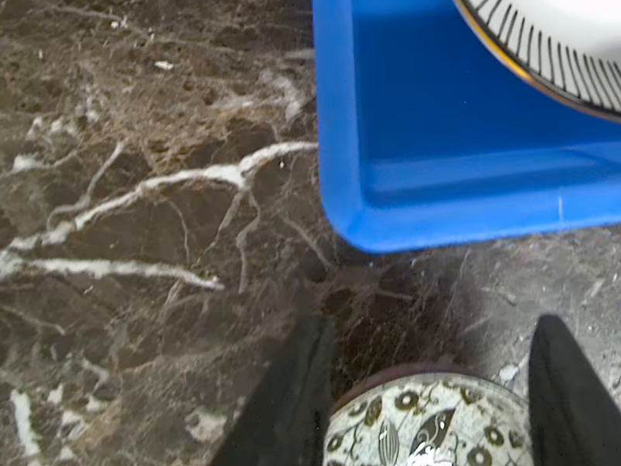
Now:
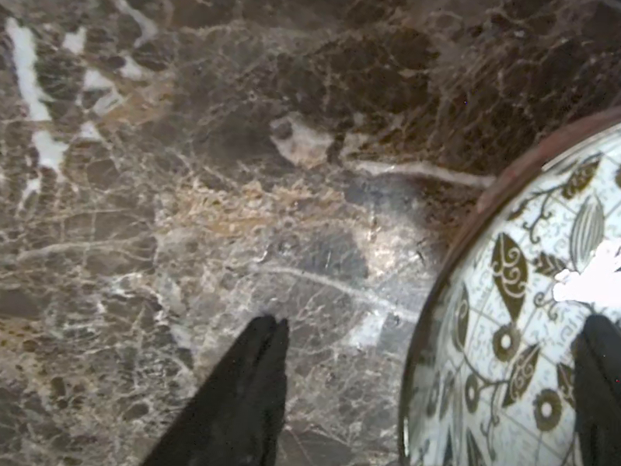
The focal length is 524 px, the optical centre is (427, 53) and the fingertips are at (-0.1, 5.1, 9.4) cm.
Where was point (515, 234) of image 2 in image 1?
[340, 458]
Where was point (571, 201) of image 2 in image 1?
[373, 427]
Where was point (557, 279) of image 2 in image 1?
out of view
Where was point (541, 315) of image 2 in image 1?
out of view
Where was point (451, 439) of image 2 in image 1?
out of view
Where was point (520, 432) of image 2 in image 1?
out of view
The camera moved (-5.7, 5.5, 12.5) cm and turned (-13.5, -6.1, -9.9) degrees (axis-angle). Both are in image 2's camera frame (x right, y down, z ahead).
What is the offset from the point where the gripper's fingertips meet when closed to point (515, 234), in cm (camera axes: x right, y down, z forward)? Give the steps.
In image 1: (340, 458)
Lens distortion: small
Without the rotation = (340, 458) rotated by (13.5, 6.1, 9.9) degrees = (355, 272)
Shift in x = 355 - 515 = -160 px
Pixels from centre = 355 - 427 = -72 px
Depth = (focal length * move right - pixels from centre * move ahead) / shift = (524 * (-5.7) - (-72) * 12.5) / (-160) = (-2986.8 - (-900)) / (-160) = -2086.8 / (-160) = 13.0 cm
Right of the camera ~ 2.2 cm
Down from the camera ~ 4.2 cm
Offset = (right, down, depth) - fingertips = (2.2, 4.2, 13.0) - (-0.1, 5.1, 9.4) = (2.3, -0.9, 3.6) cm
Between the fingers? no
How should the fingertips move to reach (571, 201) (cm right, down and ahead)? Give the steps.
In image 1: (373, 427)
Lens distortion: small
Without the rotation = (373, 427) rotated by (13.5, 6.1, 9.9) degrees = (387, 255)
Shift in x = 387 - 571 = -184 px
Pixels from centre = 387 - 427 = -40 px
Depth = (focal length * move right - pixels from centre * move ahead) / shift = (524 * (-5.7) - (-40) * 12.5) / (-184) = (-2986.8 - (-500)) / (-184) = -2486.8 / (-184) = 13.5 cm
Right of the camera ~ 3.7 cm
Down from the camera ~ 3.6 cm
Offset = (right, down, depth) - fingertips = (3.7, 3.6, 13.5) - (-0.1, 5.1, 9.4) = (3.8, -1.5, 4.1) cm
Between the fingers? no
